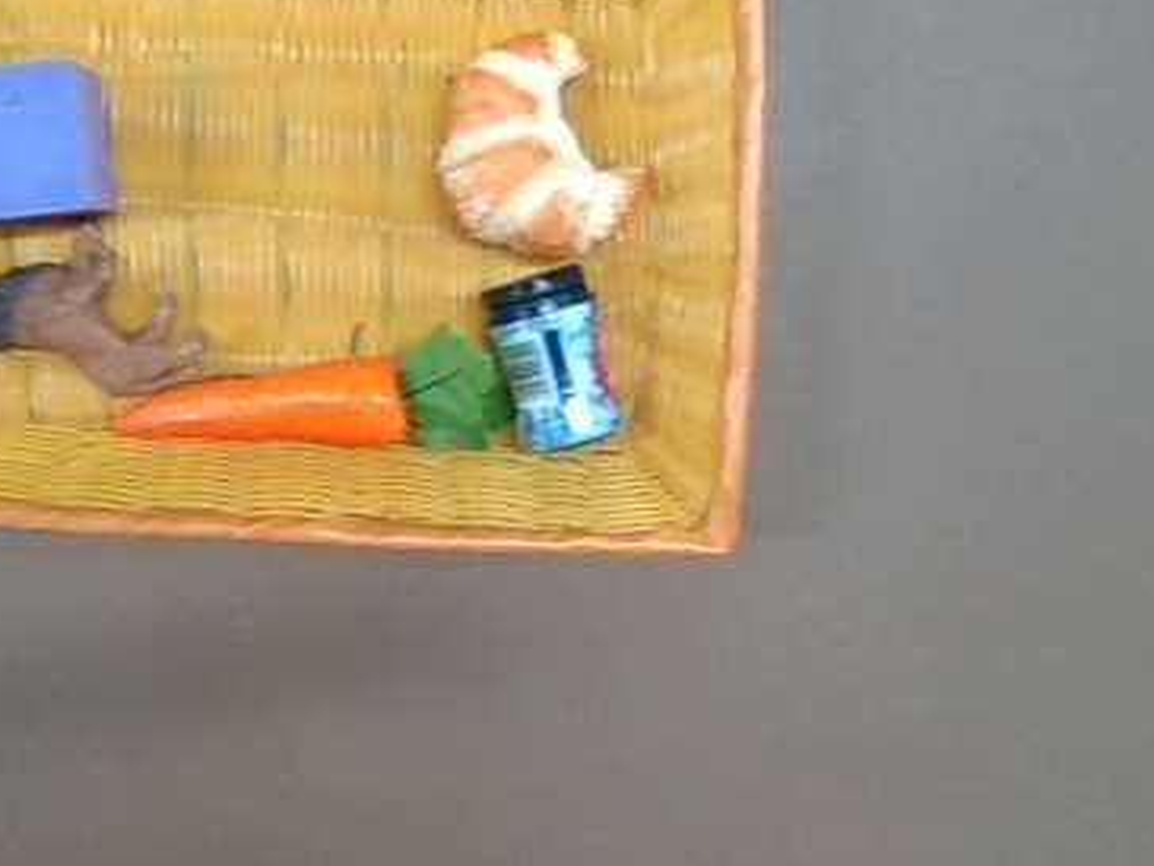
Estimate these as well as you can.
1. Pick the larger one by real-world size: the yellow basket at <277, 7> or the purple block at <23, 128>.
the yellow basket
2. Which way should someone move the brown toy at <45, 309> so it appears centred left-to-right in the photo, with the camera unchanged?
right
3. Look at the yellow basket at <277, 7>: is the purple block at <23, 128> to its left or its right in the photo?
left
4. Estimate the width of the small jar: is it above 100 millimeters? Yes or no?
no
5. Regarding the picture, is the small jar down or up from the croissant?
down
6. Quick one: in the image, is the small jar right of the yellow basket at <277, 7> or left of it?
right
